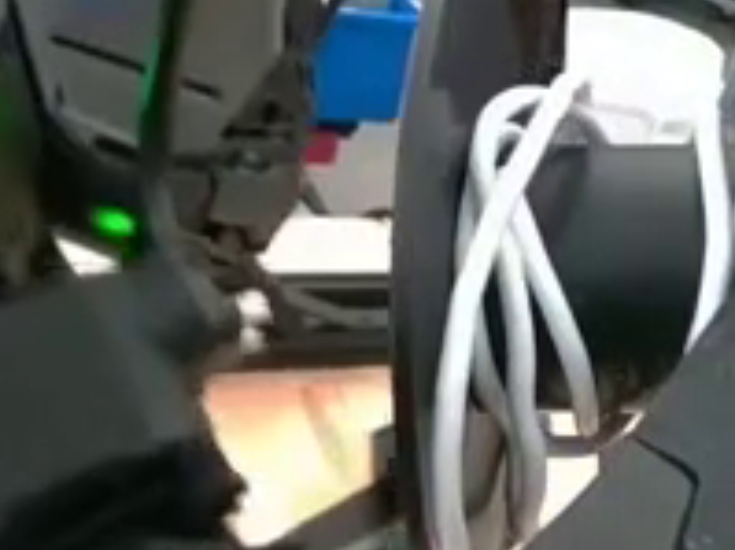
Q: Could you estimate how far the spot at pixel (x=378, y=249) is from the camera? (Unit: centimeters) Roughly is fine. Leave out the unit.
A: 81
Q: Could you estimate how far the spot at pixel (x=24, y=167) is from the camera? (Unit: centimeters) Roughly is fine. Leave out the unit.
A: 26
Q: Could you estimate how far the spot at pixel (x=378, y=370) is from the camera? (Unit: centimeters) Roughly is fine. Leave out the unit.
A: 70
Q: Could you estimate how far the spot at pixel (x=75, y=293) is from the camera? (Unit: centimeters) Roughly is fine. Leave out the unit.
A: 25
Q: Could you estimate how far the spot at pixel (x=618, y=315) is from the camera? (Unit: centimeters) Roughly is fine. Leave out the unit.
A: 12
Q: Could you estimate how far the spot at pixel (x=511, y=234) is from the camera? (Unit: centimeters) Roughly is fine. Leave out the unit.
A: 12
